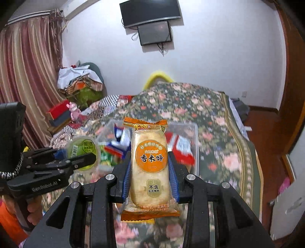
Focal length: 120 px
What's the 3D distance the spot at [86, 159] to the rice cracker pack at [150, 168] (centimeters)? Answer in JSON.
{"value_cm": 10.5}
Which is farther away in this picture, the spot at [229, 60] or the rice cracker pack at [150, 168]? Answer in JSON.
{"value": "spot at [229, 60]"}
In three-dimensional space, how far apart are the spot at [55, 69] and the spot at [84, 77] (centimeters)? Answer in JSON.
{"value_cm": 76.5}
